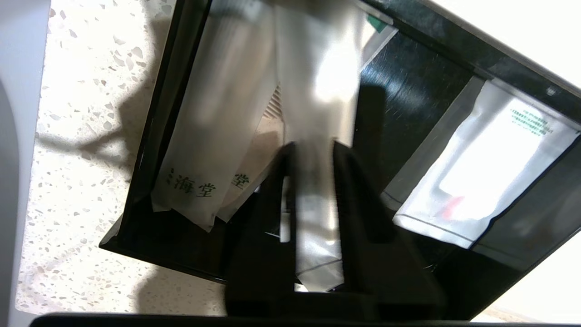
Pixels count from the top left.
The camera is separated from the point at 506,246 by 17.0 centimeters.
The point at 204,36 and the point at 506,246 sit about 19.7 centimeters from each other.
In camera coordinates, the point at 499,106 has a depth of 14.1 centimeters.
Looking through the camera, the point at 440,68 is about 14.5 centimeters away.
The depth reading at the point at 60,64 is 14.8 centimeters.
